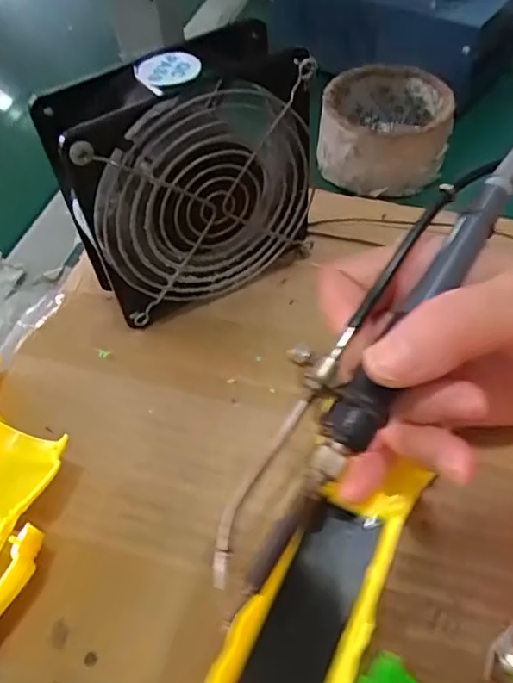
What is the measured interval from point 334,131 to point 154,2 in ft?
0.595

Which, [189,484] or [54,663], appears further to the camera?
[189,484]

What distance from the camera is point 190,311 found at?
32.5 centimetres

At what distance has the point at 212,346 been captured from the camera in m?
0.310

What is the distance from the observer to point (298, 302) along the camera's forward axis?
1.053 ft

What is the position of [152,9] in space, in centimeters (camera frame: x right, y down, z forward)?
(-7.9, -25.1, 43.4)

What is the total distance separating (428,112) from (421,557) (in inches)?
12.08

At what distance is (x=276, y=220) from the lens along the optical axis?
1.004 feet

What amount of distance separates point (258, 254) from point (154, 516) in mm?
149

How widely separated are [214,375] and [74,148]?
12.8cm

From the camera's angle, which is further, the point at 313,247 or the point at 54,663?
the point at 313,247

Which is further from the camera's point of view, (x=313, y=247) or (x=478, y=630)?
(x=313, y=247)

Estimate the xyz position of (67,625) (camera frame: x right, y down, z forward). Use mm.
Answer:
(-75, 112, 226)

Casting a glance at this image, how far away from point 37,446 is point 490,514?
0.663ft

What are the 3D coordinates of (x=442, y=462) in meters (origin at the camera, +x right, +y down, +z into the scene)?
(0.064, 0.042, 0.197)

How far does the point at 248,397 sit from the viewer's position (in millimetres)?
286

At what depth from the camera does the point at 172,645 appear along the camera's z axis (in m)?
0.221

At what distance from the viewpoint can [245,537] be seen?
0.195 meters

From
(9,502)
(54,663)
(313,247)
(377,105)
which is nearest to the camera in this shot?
(54,663)

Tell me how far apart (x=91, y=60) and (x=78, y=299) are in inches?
10.10

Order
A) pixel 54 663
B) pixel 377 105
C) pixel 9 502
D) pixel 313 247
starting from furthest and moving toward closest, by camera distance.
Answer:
pixel 377 105 > pixel 313 247 > pixel 9 502 > pixel 54 663

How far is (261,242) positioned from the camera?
1.022ft

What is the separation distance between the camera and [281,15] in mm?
473
